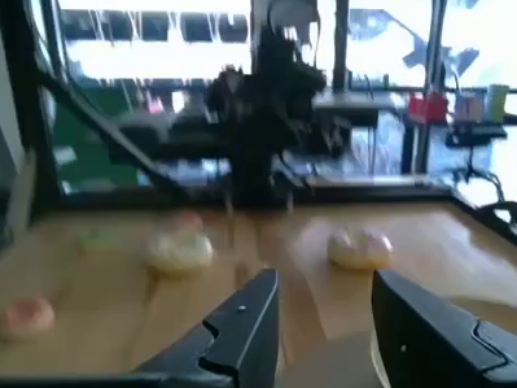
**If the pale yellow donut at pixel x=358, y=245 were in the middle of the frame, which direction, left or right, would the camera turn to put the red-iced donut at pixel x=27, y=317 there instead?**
left

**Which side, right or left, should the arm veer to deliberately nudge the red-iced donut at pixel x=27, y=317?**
left

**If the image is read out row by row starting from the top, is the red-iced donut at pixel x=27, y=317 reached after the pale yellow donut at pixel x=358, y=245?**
yes

